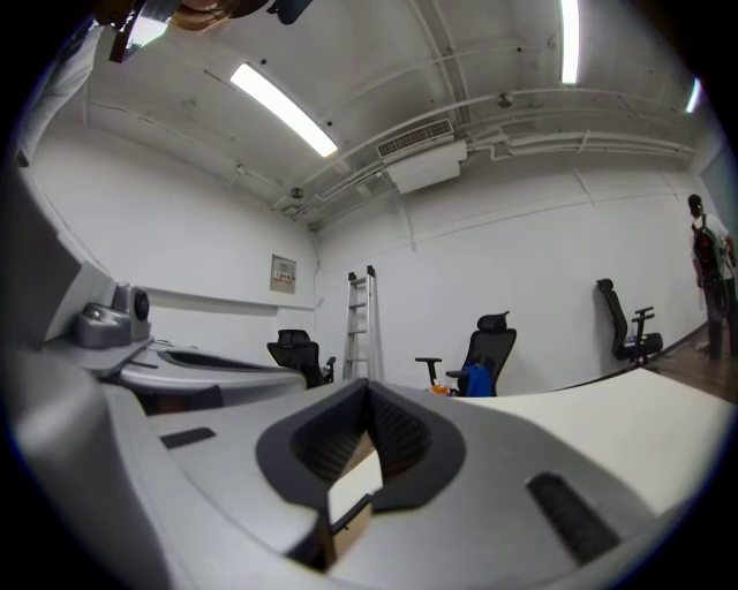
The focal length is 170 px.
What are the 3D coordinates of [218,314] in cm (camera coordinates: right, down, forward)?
(-180.6, 27.7, 170.4)

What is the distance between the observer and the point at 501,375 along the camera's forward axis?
154.1 centimetres

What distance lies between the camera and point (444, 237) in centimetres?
217.5

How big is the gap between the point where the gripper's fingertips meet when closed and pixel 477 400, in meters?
0.61

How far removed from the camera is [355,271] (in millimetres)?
2789

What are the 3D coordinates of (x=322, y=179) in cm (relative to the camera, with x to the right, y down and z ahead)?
(-72.5, -176.8, 241.5)

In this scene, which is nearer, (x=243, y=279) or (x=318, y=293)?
(x=243, y=279)

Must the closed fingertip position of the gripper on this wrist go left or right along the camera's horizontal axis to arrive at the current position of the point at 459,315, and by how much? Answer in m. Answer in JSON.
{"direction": "right", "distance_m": 1.097}

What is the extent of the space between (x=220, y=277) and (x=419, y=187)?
290.3 centimetres

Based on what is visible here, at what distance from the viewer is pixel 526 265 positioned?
1.61 m

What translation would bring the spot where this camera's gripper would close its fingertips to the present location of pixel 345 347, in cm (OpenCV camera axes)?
(-31.1, 72.7, 221.8)

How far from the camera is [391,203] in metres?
2.68

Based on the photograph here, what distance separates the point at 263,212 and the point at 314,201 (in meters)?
0.85

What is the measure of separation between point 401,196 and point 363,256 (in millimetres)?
1182

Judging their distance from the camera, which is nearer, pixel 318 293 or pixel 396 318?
pixel 396 318

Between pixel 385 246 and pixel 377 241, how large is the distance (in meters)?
0.18

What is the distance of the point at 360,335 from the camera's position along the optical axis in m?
2.45

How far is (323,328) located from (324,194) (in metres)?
2.23

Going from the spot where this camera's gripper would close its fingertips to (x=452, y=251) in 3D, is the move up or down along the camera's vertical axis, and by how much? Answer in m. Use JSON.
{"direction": "up", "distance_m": 0.564}

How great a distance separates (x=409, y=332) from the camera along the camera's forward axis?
7.168 feet

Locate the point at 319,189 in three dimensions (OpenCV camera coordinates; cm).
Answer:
(-80.6, -169.9, 260.5)

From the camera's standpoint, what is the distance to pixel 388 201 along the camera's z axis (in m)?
2.73

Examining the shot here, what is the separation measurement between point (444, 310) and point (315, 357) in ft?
5.15

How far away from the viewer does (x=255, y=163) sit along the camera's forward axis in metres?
1.85

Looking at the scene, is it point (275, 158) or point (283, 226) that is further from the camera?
point (283, 226)
